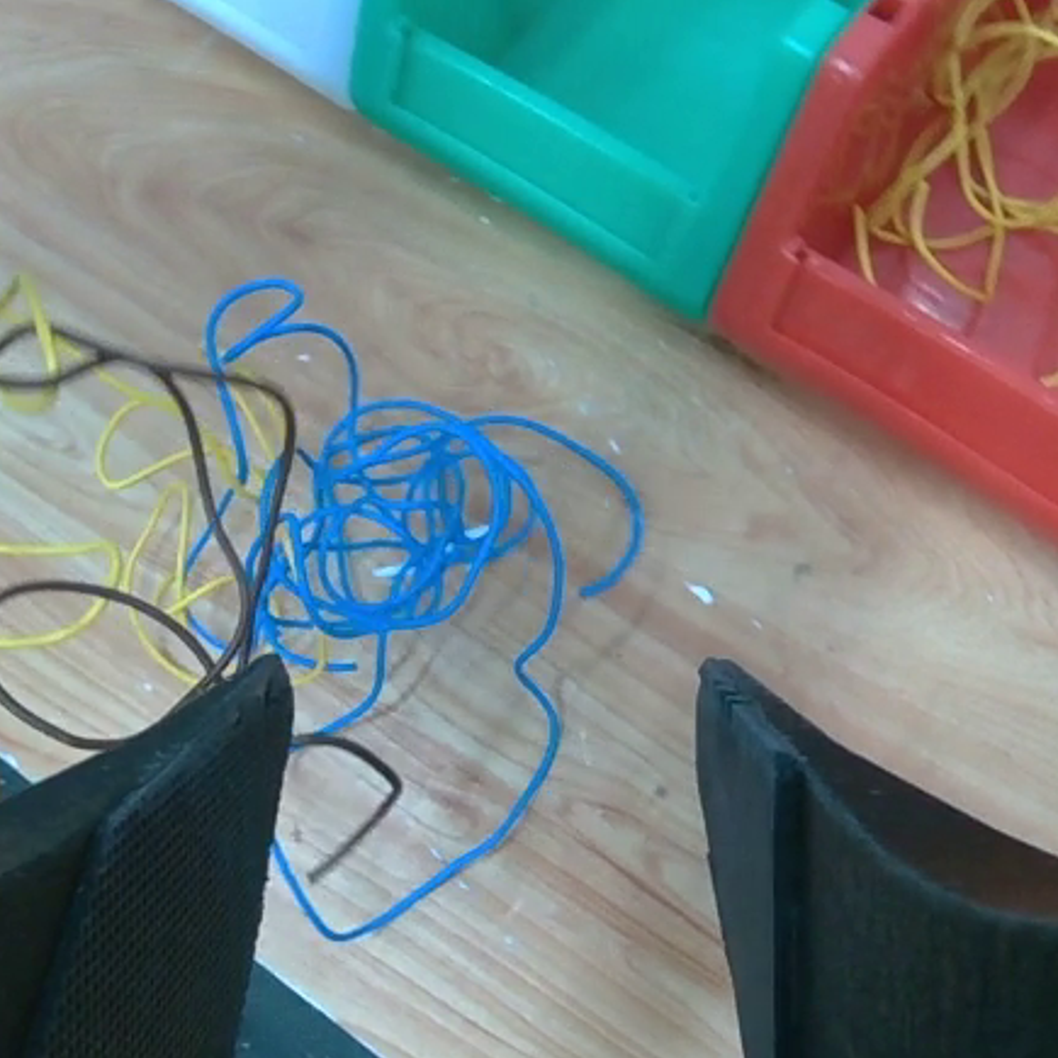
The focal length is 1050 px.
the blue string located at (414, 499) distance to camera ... 0.284 m
